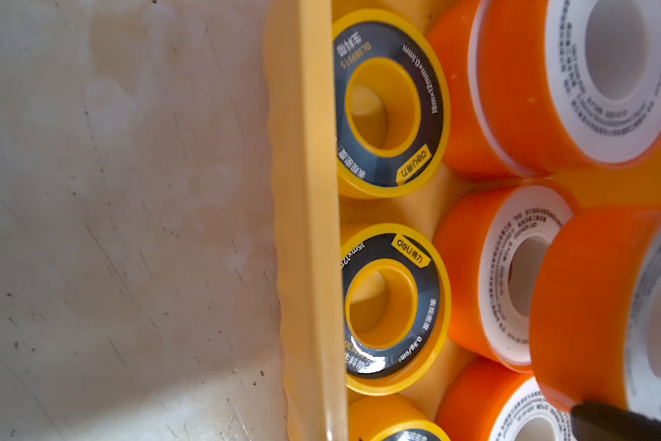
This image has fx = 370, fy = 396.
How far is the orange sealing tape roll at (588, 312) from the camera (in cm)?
10.1
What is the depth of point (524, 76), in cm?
11.4
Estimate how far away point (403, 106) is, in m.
0.126
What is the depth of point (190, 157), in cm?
11.2
